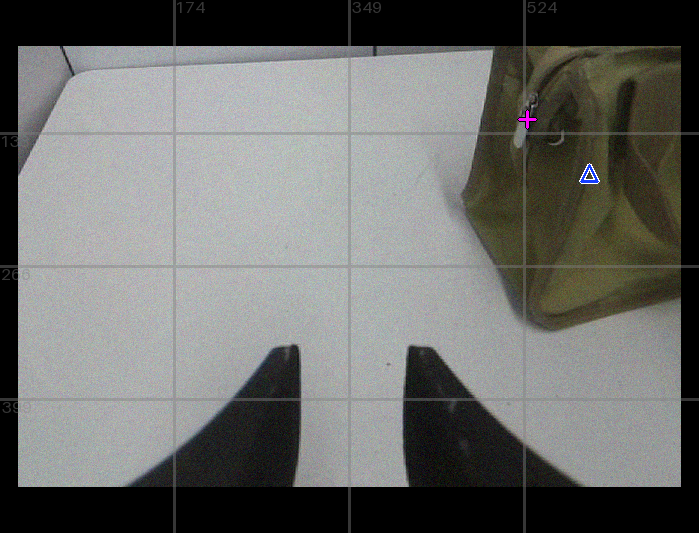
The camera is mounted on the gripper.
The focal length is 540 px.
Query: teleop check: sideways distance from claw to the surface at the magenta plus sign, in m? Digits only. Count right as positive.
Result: +0.120
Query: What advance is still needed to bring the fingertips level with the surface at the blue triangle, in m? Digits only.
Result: 0.223
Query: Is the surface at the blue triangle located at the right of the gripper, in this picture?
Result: yes
